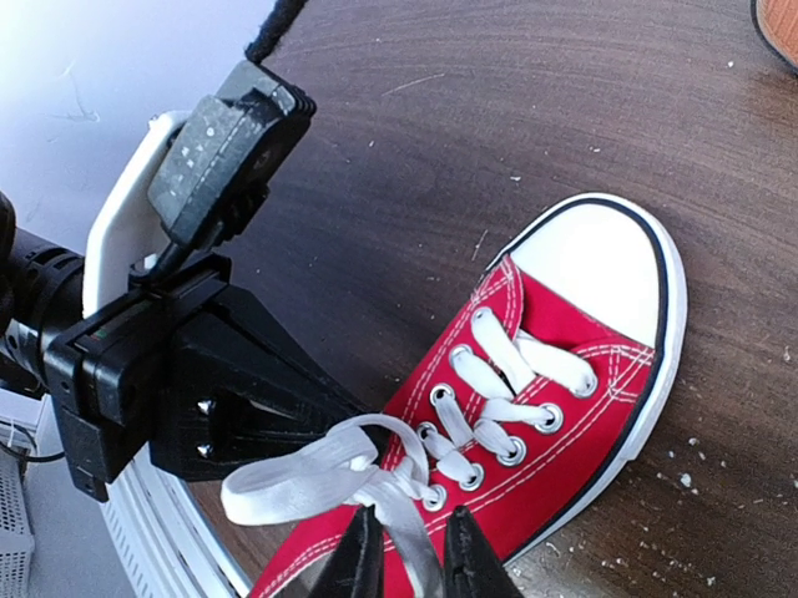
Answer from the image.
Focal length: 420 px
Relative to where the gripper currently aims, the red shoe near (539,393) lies 42 mm to the right and 5 mm up.
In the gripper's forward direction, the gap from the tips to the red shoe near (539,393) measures 46 mm.
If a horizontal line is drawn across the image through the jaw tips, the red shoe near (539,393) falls above it.
